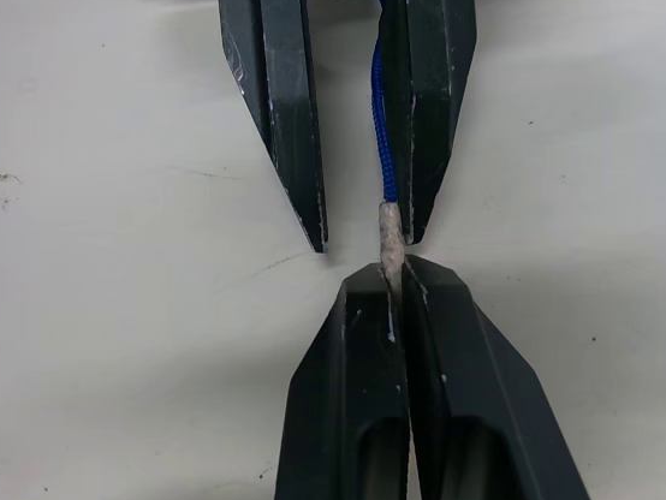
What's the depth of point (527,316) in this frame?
9.9 centimetres
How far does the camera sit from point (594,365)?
9.6 centimetres
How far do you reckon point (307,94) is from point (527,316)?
6.4 centimetres
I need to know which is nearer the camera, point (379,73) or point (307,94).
point (307,94)
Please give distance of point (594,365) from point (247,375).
7.3 centimetres
